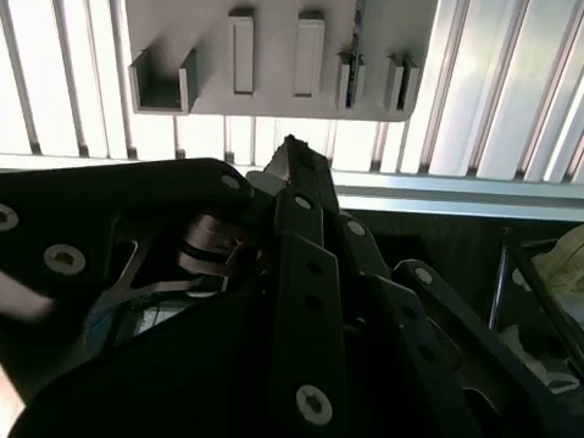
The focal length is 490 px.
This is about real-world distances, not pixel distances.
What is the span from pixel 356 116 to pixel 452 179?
103 mm

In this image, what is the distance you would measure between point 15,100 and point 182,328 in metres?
0.361

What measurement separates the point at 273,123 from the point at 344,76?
0.075 metres

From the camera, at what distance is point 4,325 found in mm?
73

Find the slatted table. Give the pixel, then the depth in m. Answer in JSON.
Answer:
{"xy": [0, 50], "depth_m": 0.338}

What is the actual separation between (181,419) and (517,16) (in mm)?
357

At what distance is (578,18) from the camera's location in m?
0.334

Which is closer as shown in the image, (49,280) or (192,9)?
(49,280)

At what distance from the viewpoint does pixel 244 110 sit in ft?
1.179

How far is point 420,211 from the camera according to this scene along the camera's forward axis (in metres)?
0.422

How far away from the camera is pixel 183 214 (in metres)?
0.109

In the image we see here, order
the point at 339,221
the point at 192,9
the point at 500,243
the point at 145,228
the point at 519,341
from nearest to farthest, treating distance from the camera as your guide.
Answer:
1. the point at 145,228
2. the point at 339,221
3. the point at 192,9
4. the point at 500,243
5. the point at 519,341

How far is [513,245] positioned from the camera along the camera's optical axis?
123.1 centimetres

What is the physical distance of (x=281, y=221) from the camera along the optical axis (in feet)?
0.377

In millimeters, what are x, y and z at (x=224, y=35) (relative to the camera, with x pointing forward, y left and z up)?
(329, 47, 127)

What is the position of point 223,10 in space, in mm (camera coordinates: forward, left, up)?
(320, 46, 141)

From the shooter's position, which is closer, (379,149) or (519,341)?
(379,149)

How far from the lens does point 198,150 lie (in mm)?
388
